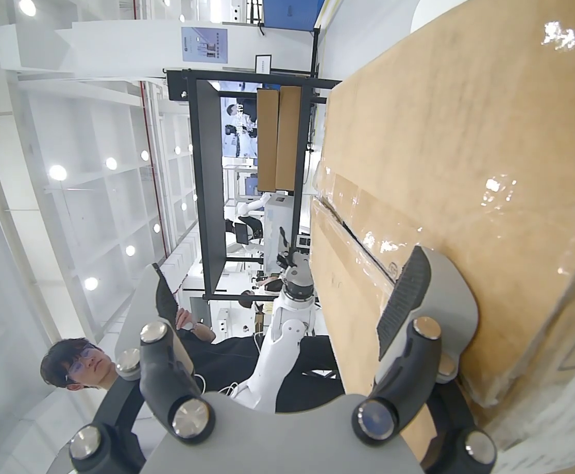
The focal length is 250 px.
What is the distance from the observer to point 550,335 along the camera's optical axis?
59mm

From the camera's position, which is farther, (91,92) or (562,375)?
(91,92)

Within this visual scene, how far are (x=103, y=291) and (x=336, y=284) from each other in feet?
16.55

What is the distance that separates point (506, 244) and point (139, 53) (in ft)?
13.88

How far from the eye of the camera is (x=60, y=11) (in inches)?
116.84

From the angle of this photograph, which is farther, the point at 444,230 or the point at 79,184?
the point at 79,184

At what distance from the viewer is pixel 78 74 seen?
122.81 inches

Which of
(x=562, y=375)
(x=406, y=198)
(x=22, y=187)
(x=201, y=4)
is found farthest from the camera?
(x=201, y=4)

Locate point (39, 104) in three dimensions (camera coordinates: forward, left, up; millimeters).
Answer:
(3130, 3284, 1750)

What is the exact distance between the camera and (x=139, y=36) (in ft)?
9.78

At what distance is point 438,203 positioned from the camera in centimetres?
9.8

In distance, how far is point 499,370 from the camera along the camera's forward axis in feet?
0.23

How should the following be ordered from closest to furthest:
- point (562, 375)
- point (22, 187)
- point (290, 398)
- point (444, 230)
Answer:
1. point (562, 375)
2. point (444, 230)
3. point (290, 398)
4. point (22, 187)

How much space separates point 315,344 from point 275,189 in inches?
25.97

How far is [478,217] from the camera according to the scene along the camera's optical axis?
7.9 cm

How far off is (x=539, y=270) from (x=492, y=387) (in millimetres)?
39

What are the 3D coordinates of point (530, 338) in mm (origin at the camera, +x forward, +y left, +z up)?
(61, -65, -27)

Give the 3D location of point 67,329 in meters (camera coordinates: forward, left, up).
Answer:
(3.538, 3.166, -1.341)

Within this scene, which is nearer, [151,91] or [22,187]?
[22,187]

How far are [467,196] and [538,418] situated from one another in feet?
0.24

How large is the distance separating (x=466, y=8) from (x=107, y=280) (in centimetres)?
523.2

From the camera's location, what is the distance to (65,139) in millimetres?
3544

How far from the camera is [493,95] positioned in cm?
7.2
